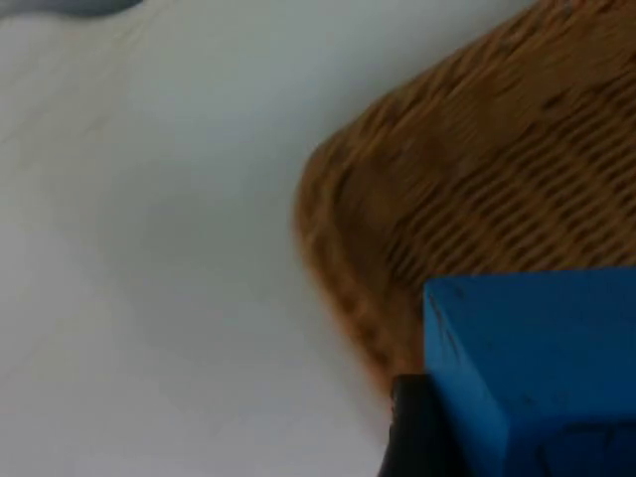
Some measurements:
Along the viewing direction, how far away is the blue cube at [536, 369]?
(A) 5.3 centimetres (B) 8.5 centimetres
(B) 8.5 centimetres

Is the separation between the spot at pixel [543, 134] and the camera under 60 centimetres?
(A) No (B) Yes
(B) Yes

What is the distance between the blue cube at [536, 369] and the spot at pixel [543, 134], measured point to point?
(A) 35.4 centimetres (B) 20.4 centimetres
(B) 20.4 centimetres

